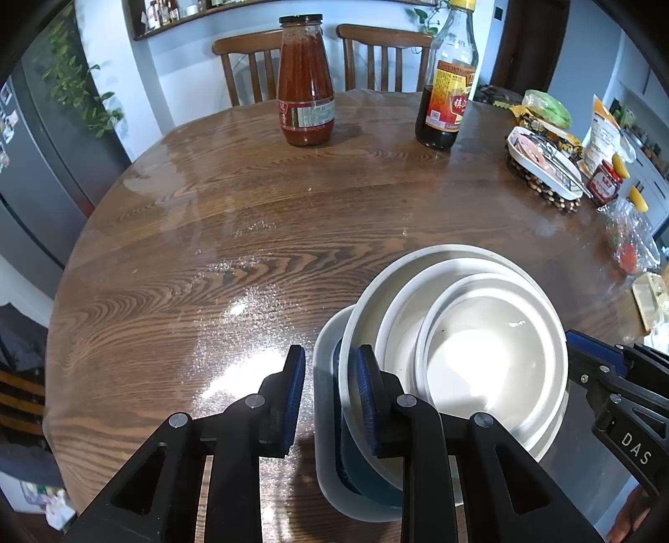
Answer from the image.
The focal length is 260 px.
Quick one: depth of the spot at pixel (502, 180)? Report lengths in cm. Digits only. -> 29.1
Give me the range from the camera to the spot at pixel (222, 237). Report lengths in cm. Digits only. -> 23.5
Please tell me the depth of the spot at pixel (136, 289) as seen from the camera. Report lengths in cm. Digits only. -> 20.8
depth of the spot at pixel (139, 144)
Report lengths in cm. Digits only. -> 84.7
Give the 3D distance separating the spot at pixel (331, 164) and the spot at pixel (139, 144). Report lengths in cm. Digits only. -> 121.3
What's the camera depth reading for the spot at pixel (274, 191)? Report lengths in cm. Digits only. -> 26.5
